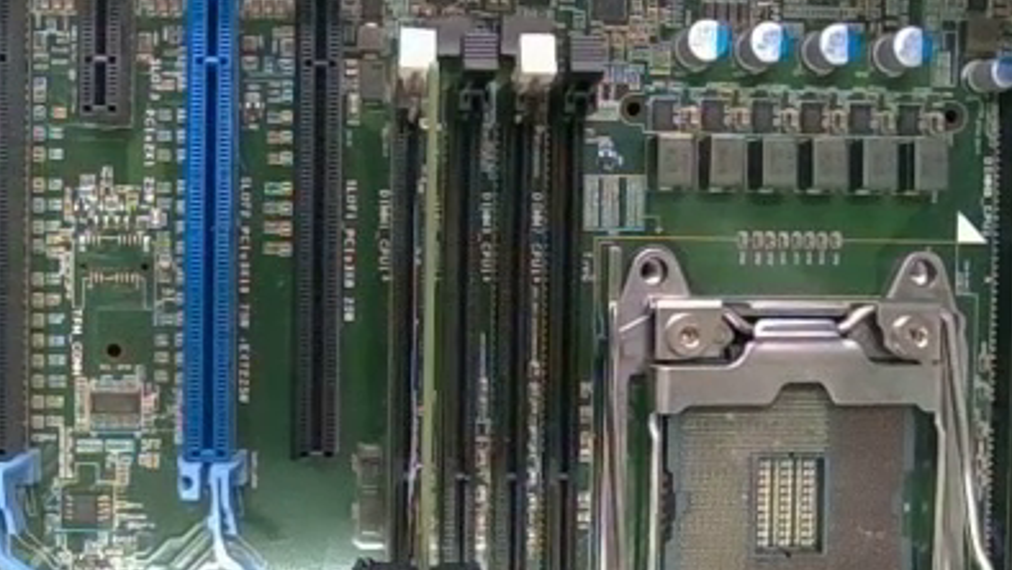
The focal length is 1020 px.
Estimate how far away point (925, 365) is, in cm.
20.4
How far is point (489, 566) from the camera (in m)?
0.204
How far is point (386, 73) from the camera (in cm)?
20.3
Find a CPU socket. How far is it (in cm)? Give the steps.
Position in the image: (789, 555)
Edges: (596, 494), (979, 501)
Span in pixels = √((979 − 596)² + (501 − 494)²) = 383 px
Real span ≈ 8.0 cm
Distance = focal length × real span ÷ span in pixels = 1020 × 8.0 ÷ 383 = 21.3 cm
